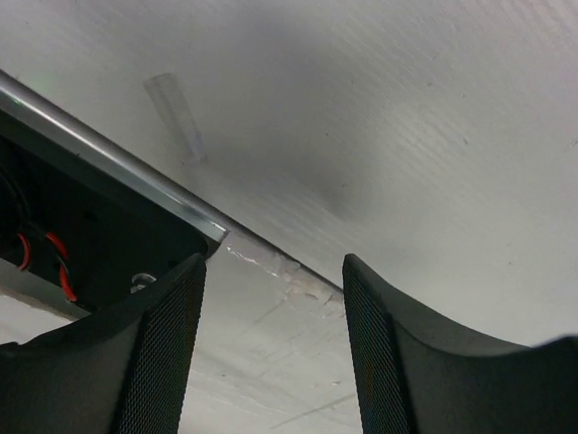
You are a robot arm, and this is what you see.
**Question:** Which is farther out, the spot at pixel x=247, y=260 or the spot at pixel x=214, y=32? Return JSON.
**Answer:** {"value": "spot at pixel x=247, y=260"}

**Question:** please estimate depth for the spot at pixel x=91, y=259
In cm, please. Return JSON.
**Answer:** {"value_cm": 17.3}

**Question:** Work out how much farther the spot at pixel x=573, y=277 lies from the camera than the spot at pixel x=207, y=132 does. In cm, please. Return JSON.
**Answer:** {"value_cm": 2.5}

**Question:** Checking: how far is the spot at pixel x=573, y=277 from the spot at pixel x=207, y=132 in cm? Return JSON.
**Answer:** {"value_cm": 17.0}

**Question:** How do the spot at pixel x=120, y=378 and the spot at pixel x=189, y=42 compare, which is closer to the camera? Return JSON.
**Answer:** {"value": "spot at pixel x=120, y=378"}

**Question:** How distant is the spot at pixel x=247, y=260 from the spot at pixel x=214, y=32 in cm? Return JSON.
**Answer:** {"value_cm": 9.5}

